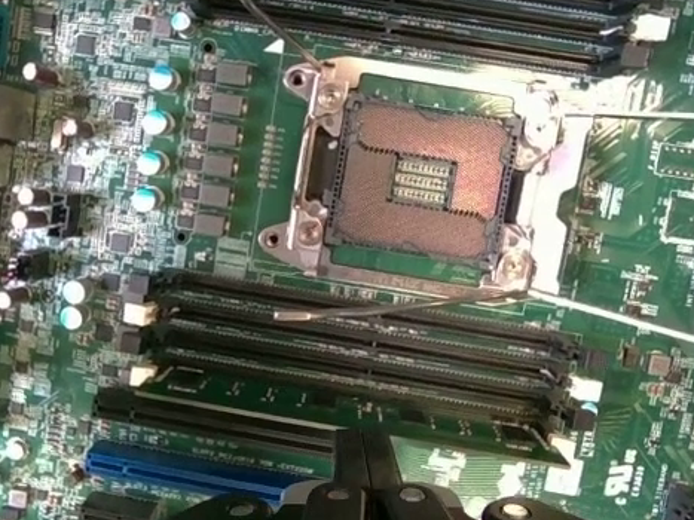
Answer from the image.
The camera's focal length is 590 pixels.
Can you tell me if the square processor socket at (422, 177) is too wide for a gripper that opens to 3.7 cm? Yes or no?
Yes.

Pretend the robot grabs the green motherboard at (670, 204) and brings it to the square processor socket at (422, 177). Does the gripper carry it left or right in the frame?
Left.

